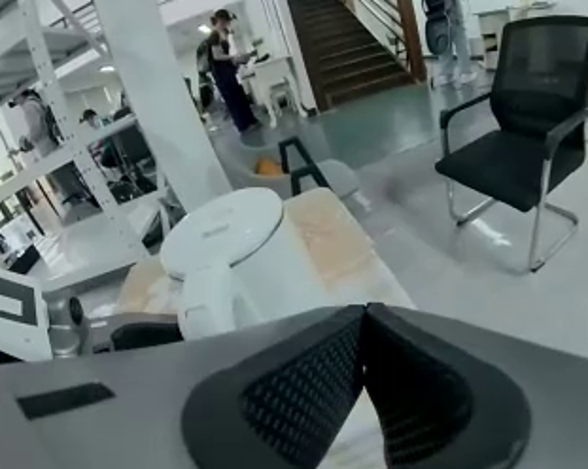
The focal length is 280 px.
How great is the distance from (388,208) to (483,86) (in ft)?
6.47

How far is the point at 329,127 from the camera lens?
2.54 meters

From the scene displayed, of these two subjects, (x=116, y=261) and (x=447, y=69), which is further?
(x=447, y=69)

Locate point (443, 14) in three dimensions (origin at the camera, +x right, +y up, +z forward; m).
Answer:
(1.381, 2.125, 1.979)

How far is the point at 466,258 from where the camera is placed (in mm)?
1151

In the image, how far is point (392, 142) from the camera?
191.7cm

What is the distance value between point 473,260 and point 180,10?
6145 millimetres

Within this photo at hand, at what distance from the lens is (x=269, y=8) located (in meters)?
2.71

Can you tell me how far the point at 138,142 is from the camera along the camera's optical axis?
2155 millimetres

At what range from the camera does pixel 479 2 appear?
2309 mm

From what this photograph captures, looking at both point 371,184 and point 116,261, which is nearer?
point 116,261

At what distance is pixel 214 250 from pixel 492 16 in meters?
3.53

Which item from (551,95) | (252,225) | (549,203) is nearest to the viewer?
(252,225)

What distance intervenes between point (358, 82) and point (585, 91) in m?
2.85

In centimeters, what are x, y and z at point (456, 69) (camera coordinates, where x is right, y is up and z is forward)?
(169.1, 173.4, 235.9)

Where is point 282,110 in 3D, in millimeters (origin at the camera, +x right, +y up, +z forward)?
(-201, 1612, 3590)

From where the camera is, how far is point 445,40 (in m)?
2.15

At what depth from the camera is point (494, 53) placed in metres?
2.22

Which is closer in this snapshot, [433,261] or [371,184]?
[433,261]

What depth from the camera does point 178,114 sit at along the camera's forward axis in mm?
1271

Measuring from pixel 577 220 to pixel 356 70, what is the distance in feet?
9.98

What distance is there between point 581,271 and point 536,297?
248 mm

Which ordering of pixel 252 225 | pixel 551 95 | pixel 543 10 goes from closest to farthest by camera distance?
pixel 252 225 → pixel 551 95 → pixel 543 10
